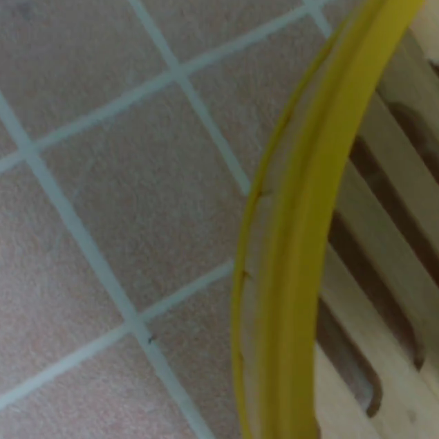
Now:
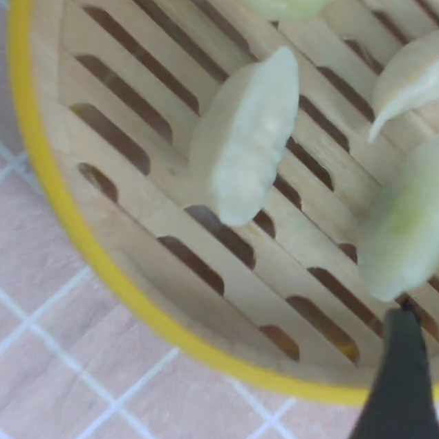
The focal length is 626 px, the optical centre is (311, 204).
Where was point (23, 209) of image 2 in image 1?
[130, 396]
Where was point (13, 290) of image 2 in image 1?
out of view
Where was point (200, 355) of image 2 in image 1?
out of view
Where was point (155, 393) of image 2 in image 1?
out of view
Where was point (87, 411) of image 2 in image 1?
out of view
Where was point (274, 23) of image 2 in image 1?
out of view
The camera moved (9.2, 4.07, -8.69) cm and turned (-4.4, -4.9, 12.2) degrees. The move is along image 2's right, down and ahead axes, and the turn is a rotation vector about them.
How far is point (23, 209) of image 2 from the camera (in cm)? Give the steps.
Match in image 1: (130, 396)
Lens distortion: small
With the camera's turn undone = (130, 396) rotated by (4.4, 4.9, -12.2) degrees = (227, 369)
Disparity in x = 227 − 23 = 204 px
Pixels from centre = 227 − 311 = -84 px
Depth = (focal length × move right − pixels from centre × move ahead) ÷ disparity = (626 × 9.2 − (-84) × (-8.69)) ÷ 204 = (5759.2 − 729.96) ÷ 204 = 5029.24 ÷ 204 = 24.7 cm
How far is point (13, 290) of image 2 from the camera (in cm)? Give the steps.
Match in image 1: out of view, so can't triangulate
Depth ≈ 25.2 cm
